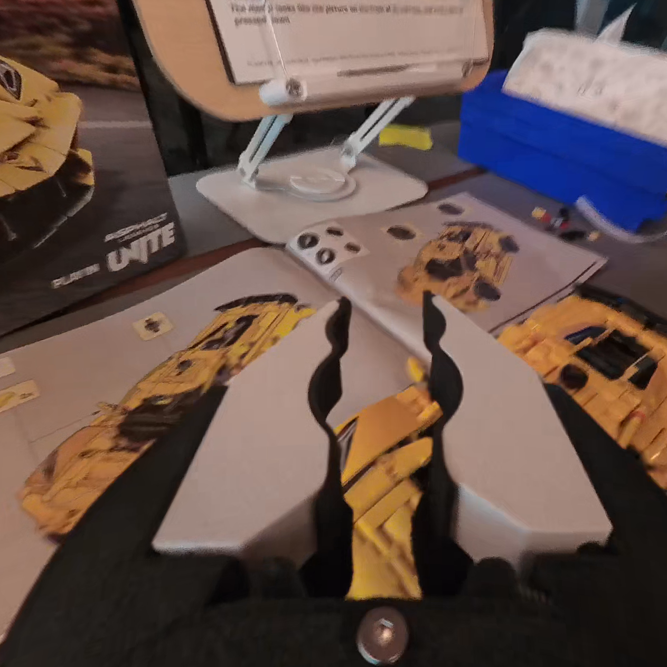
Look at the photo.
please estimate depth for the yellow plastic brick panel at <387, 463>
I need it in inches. Around 7.7 inches.
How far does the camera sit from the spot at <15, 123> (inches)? The camera is 10.5 inches from the spot at <15, 123>.
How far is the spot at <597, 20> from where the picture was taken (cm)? It's about 411.5 centimetres away.
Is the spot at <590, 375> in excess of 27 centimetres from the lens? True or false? false
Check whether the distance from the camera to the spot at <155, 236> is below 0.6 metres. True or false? true
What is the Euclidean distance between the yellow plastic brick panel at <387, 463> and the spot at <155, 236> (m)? 0.266 metres
